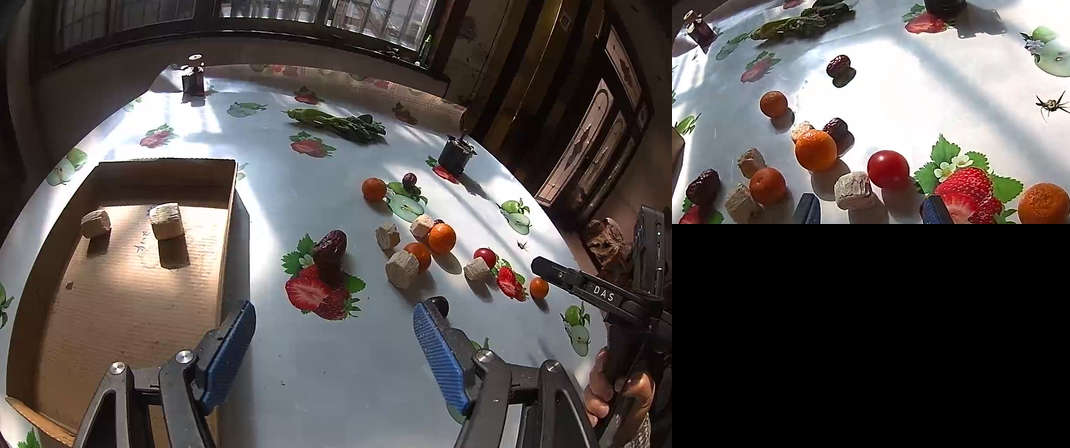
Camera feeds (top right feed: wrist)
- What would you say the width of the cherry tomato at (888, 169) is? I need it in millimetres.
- 30 mm
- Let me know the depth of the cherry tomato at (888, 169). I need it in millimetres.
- 201 mm
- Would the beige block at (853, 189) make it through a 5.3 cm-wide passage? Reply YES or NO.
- YES
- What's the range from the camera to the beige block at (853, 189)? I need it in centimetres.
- 20 cm
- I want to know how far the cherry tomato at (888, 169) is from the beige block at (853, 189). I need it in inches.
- 1 in
